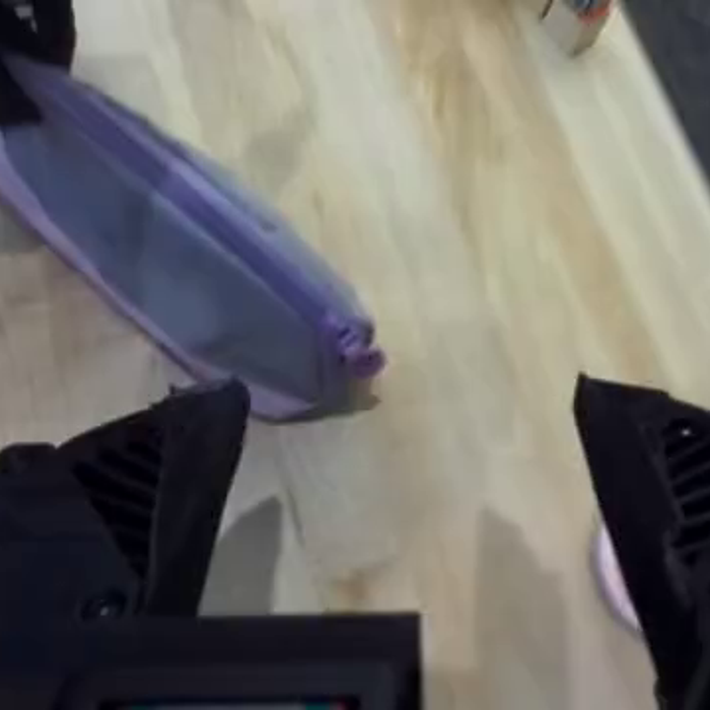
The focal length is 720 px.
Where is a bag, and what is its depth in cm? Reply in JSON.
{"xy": [200, 265], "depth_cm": 29.6}
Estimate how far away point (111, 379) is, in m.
0.354
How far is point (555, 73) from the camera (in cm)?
49.0
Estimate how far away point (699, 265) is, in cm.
45.7
